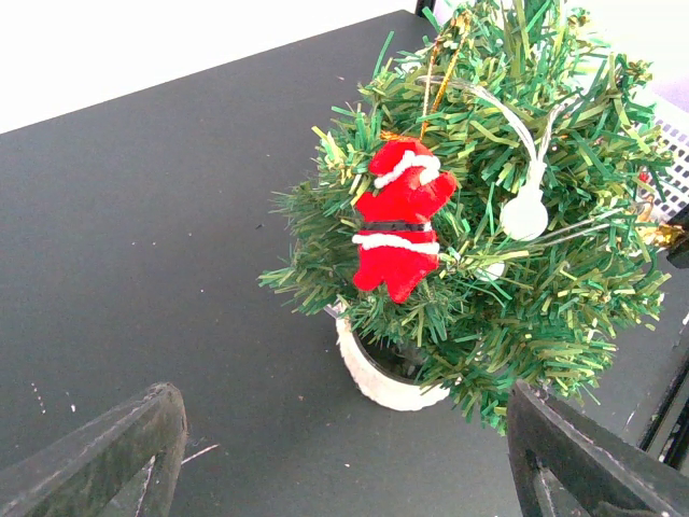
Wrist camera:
Question: How far is the spot at x=115, y=477 located from the spot at x=533, y=55, in m? Leave out the unit.
Answer: 0.189

Question: Quick one: the white ball at x=524, y=215 or the spot at x=219, y=231, which is farther out from the camera?
Answer: spot at x=219, y=231

Question: distance camera the red Santa ornament at x=398, y=221
I need it in m. Leave out the unit.
Answer: 0.147

Question: Between the spot at x=115, y=477 and the spot at x=533, y=55, which is nearer the lens?
Answer: spot at x=115, y=477

Question: Distance of the spot at x=122, y=262 from the lens, in m? Leave out the unit.
Answer: 0.410

Question: Who's farther from the camera here, the spot at x=532, y=115 or the spot at x=439, y=322?
Answer: spot at x=439, y=322

Question: Determine whether the spot at x=309, y=371 is located at a distance greater than 0.2 metres from the camera. (yes/no)
Answer: yes

Question: Let me check the distance from the red Santa ornament at x=398, y=221 to the white ball at x=524, y=215. I need it in m. Leave out the unit.
Answer: 0.042

